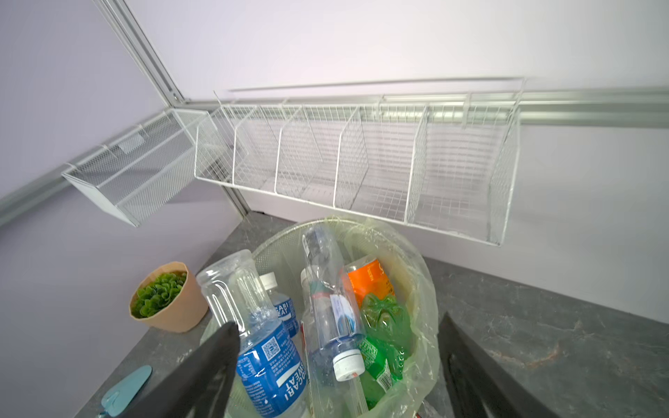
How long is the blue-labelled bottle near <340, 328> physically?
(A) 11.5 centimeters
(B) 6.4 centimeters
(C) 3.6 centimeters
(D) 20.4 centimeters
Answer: D
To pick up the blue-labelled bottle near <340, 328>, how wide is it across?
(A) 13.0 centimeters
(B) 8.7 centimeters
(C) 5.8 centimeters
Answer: C
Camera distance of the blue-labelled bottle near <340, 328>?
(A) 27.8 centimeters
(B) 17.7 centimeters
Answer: A
